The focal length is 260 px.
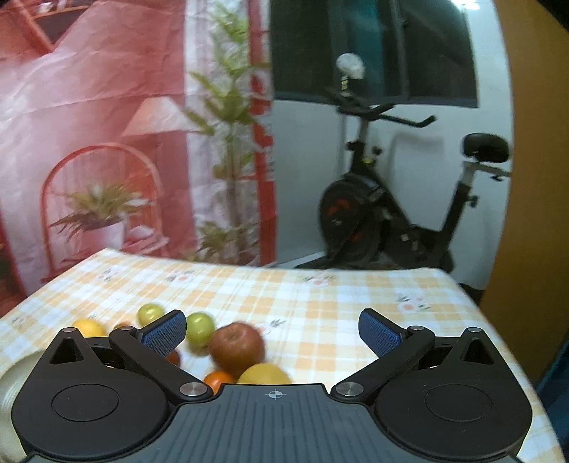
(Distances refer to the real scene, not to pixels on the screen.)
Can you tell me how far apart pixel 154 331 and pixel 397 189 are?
4.989ft

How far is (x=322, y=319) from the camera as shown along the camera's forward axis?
14.91 inches

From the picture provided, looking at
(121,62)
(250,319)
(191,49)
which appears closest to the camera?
(250,319)

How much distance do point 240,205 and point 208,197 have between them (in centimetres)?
14.5

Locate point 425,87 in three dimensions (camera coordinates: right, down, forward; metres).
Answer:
(0.873, -0.925, 1.118)

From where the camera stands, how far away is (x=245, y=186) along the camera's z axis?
101.7 centimetres

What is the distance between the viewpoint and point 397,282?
46.5 centimetres

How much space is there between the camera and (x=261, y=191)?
107.4cm

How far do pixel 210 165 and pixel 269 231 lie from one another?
0.401 meters

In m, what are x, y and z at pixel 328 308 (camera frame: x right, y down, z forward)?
(0.088, 0.093, 0.403)

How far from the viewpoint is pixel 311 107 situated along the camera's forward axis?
1439mm

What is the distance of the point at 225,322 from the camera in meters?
0.382

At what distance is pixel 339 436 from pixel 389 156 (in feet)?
5.194

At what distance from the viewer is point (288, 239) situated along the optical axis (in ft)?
5.368

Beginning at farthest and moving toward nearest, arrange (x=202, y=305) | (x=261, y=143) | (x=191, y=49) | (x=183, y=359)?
(x=261, y=143) > (x=191, y=49) > (x=202, y=305) > (x=183, y=359)

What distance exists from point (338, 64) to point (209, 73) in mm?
1113

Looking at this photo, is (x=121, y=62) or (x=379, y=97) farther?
(x=379, y=97)

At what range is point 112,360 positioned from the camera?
77 millimetres

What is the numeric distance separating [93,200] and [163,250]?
302 millimetres

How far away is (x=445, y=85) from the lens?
39.46 inches

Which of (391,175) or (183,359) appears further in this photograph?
(391,175)

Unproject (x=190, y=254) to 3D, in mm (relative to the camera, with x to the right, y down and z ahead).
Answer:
(-300, 20, 942)
